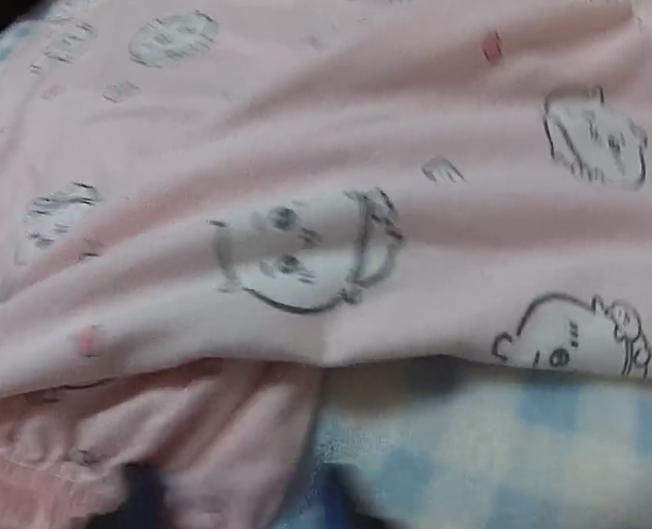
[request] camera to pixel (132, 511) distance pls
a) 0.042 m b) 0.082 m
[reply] b)
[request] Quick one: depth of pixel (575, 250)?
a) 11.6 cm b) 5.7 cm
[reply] a)
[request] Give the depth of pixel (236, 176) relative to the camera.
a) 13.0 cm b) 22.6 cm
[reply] a)
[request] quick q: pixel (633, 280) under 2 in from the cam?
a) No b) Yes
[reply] a)
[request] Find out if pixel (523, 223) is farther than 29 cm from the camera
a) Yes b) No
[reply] b)
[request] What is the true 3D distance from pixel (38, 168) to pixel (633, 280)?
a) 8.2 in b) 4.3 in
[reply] a)
